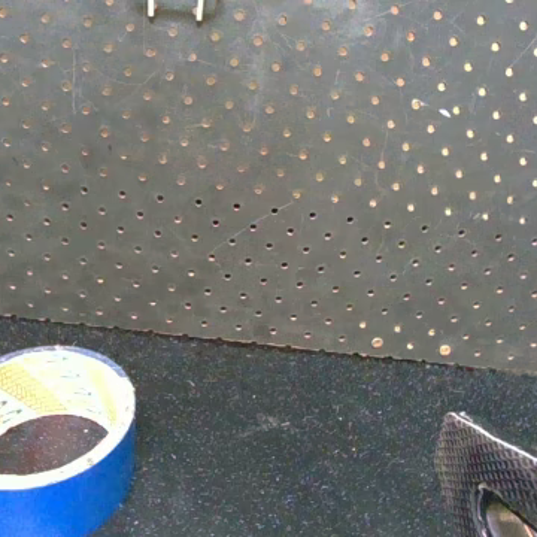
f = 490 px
**Question:** Moving forward 0.05 metres along where it's aimed, does the hand stay short of the tape? (Y/N)
**Answer:** Y.

**Question:** Moving forward 0.1 metres along where it's aimed, does the hand stay short of the pegboard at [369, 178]? (Y/N)
**Answer:** Y.

**Question:** How far do I shift left or right to line up with the pegboard, in m?
**Answer:** 0.100 metres to the right.

**Question:** What is the lateral distance, with direction, from the gripper tips to the tape, in m?
**Answer:** 0.096 metres to the left.

